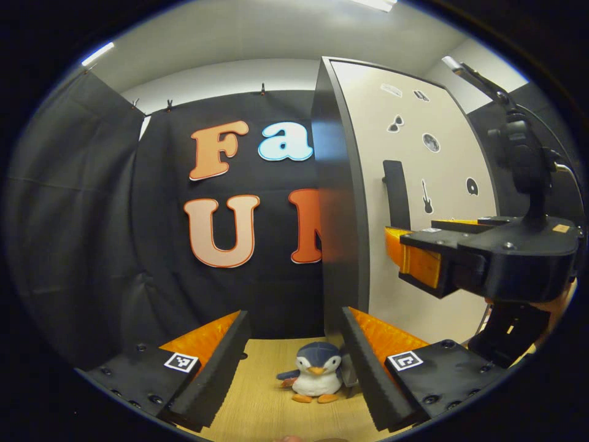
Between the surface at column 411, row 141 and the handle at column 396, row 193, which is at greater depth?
The surface at column 411, row 141 is the farther one.
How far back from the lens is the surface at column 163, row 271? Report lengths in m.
Roughly 0.68 m.
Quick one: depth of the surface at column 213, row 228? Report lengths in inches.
About 28 in from the camera.
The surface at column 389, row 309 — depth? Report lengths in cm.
It's 25 cm away.
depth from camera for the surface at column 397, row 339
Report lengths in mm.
About 85 mm from the camera.
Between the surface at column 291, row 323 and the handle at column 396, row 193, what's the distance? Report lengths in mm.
Around 705 mm.
